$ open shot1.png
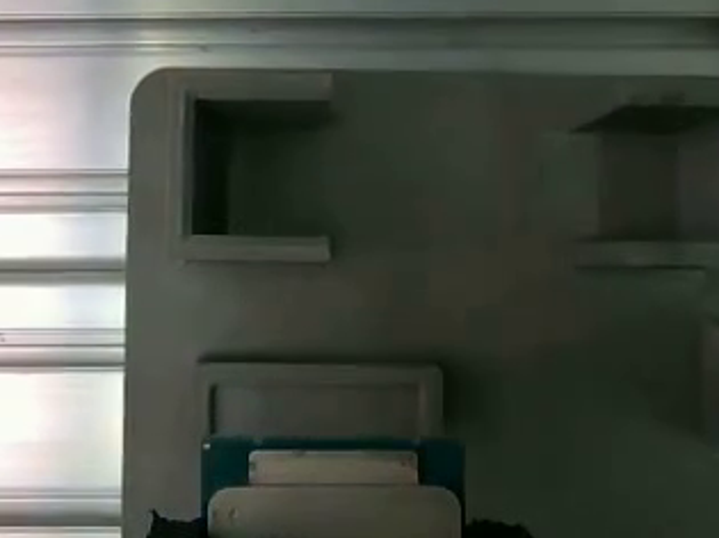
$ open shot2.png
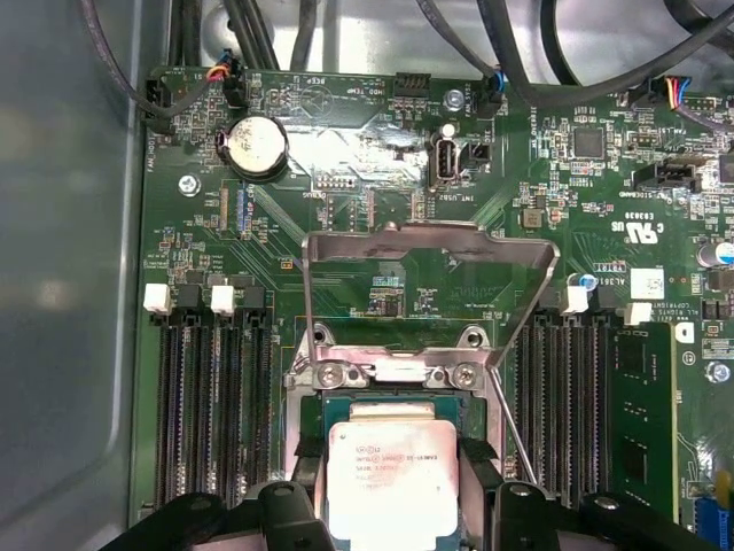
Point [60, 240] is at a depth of 4.6 inches.
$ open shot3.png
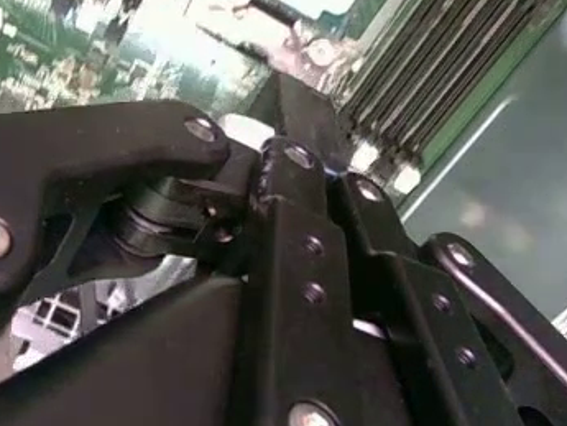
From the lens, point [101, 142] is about 3.9 inches away.
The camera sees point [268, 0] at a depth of 9.0 inches.
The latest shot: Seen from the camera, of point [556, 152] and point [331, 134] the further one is point [556, 152].
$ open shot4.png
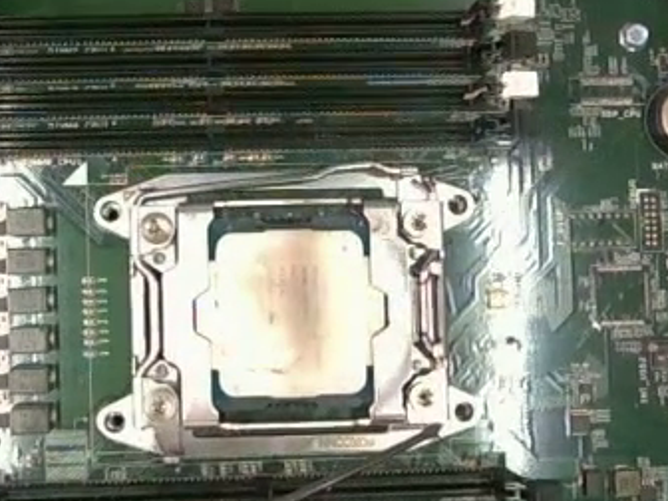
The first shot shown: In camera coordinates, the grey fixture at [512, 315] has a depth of 8.9 inches.
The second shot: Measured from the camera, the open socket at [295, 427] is 6.2 inches away.
